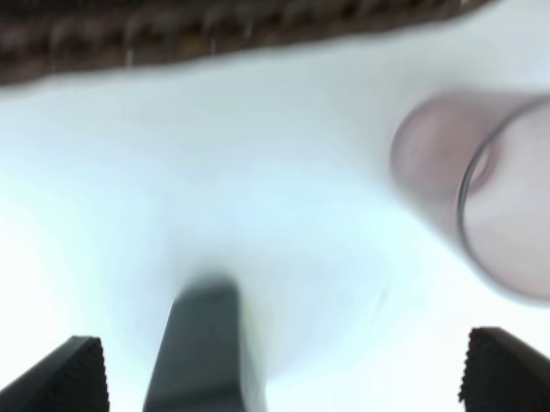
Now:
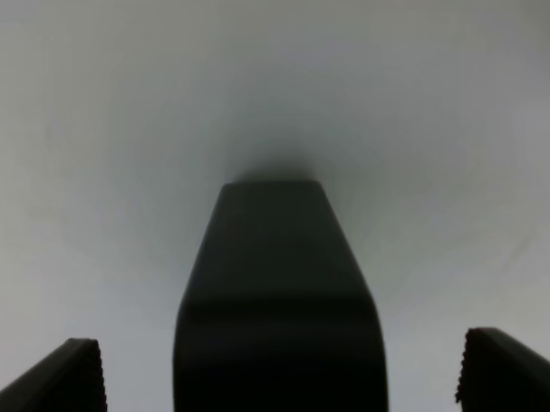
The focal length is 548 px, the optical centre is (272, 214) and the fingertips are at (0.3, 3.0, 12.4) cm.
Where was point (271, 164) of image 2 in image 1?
[204, 273]
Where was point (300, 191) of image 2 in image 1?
[221, 300]
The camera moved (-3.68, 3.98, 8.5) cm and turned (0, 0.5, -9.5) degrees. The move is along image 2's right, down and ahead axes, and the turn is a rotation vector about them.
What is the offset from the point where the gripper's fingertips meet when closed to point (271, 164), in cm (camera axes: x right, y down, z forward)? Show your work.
Same point in image 1: (204, 273)
Lens distortion: small
Corrected for the turn = (204, 273) rotated by (0, -0.5, 9.5) degrees = (190, 261)
Disparity in y = 261 - 164 = 97 px
Pixels from centre = 261 - 214 = 47 px
Depth = (focal length * move down - pixels from centre * move ahead) / disparity = (548 * 3.98 - 47 * 8.5) / 97 = (2181.04 - 399.5) / 97 = 1781.54 / 97 = 18.4 cm
Right of the camera = (x - centre x) * depth / focal length = (271 - 272) * 18.4 / 548 = 0.0 cm
Down from the camera = (y - centre y) * depth / focal length = (164 - 214) * 18.4 / 548 = -1.7 cm
From the fingertips = (right, down, depth) - fingertips = (0.0, -1.7, 18.4) - (0.3, 3.0, 12.4) = (-0.3, -4.7, 6.0) cm
Is that point where the fingertips would close? no
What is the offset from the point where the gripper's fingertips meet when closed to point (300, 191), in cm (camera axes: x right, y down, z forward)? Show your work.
Same point in image 1: (221, 300)
Lens distortion: small
Corrected for the turn = (221, 300) rotated by (0, -0.5, 9.5) degrees = (203, 290)
Disparity in y = 290 - 191 = 99 px
Pixels from centre = 290 - 214 = 76 px
Depth = (focal length * move down - pixels from centre * move ahead) / disparity = (548 * 3.98 - 76 * 8.5) / 99 = (2181.04 - 646) / 99 = 1535.04 / 99 = 15.5 cm
Right of the camera = (x - centre x) * depth / focal length = (300 - 272) * 15.5 / 548 = 0.8 cm
Down from the camera = (y - centre y) * depth / focal length = (191 - 214) * 15.5 / 548 = -0.7 cm
From the fingertips = (right, down, depth) - fingertips = (0.8, -0.7, 15.5) - (0.3, 3.0, 12.4) = (0.5, -3.7, 3.1) cm
Is that point where the fingertips would close? no
